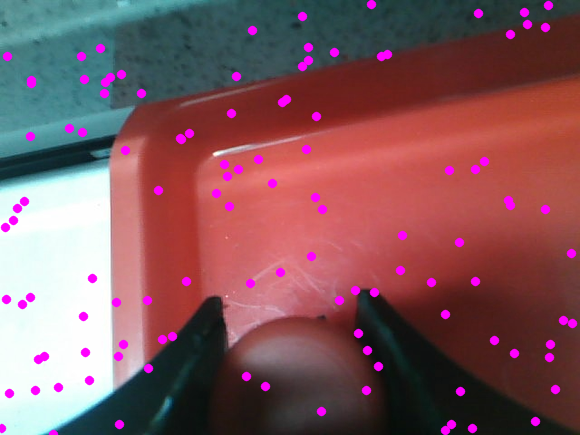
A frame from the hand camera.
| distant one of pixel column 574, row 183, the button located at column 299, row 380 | Pixel column 574, row 183 |
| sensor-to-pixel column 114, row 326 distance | 15.8 cm |
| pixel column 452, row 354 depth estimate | 15.9 cm |
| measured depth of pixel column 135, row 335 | 15.6 cm |
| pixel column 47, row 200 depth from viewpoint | 21.3 cm |
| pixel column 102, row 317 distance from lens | 19.3 cm |
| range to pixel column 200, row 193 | 19.4 cm |
